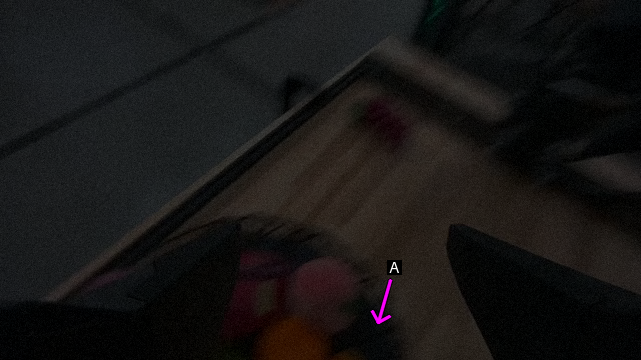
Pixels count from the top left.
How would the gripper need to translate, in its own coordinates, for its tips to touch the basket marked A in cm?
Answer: Right by 6.4 centimeters, then down by 26.5 centimeters, then forward by 24.3 centimeters.
